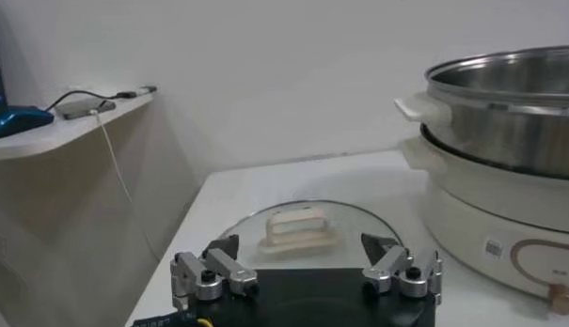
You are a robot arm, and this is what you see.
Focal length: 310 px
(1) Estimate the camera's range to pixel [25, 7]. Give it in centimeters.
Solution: Approximately 64.4cm.
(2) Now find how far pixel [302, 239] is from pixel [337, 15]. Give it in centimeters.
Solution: Approximately 46.0cm.
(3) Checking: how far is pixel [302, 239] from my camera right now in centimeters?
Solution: Approximately 42.2cm.
